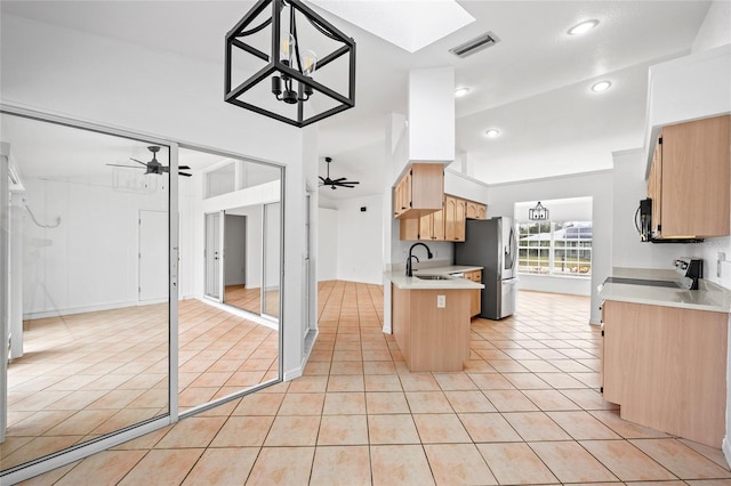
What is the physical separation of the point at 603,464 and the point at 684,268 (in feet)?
6.94

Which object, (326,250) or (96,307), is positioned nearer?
(96,307)

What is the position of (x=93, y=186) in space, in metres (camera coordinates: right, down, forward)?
(-1.82, -0.38, 2.05)

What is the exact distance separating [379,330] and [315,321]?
939mm

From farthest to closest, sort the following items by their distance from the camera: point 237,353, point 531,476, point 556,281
point 556,281 > point 237,353 > point 531,476

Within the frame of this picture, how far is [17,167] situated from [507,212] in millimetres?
7064

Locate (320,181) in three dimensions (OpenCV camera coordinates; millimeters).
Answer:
(-1186, -1606, 8070)

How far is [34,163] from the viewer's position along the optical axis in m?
1.82

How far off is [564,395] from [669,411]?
0.66 metres

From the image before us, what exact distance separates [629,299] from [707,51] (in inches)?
63.5

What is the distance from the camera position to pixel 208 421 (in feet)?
7.32

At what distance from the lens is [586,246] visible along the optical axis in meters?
7.34

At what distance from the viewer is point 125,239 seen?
219 centimetres

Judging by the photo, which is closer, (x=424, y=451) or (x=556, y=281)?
(x=424, y=451)

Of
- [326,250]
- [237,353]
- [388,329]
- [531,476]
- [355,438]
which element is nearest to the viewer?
[531,476]

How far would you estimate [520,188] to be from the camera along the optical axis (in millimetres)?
6543

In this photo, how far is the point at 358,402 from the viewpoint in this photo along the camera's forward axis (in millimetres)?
2465

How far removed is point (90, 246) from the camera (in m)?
2.06

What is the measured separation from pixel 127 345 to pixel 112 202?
3.38 feet

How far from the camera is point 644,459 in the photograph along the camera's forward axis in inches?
71.7

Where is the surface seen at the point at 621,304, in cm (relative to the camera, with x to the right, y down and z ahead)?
(183, 44, 220)

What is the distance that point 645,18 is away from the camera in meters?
2.34

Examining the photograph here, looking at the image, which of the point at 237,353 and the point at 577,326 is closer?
the point at 237,353
